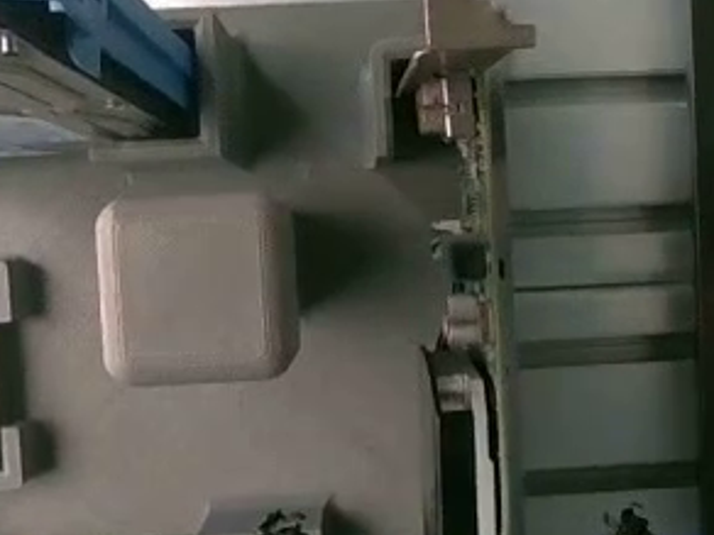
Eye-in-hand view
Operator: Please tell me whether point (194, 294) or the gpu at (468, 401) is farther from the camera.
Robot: The gpu at (468, 401) is farther.
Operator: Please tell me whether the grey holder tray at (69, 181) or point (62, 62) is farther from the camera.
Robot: The grey holder tray at (69, 181) is farther.
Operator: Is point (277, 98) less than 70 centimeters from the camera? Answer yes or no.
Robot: Yes
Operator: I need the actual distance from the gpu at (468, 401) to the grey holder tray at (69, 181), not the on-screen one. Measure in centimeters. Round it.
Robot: My estimate is 14 centimeters.
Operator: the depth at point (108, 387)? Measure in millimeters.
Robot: About 289 millimeters.
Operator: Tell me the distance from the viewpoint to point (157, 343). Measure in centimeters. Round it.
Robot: Roughly 15 centimeters.
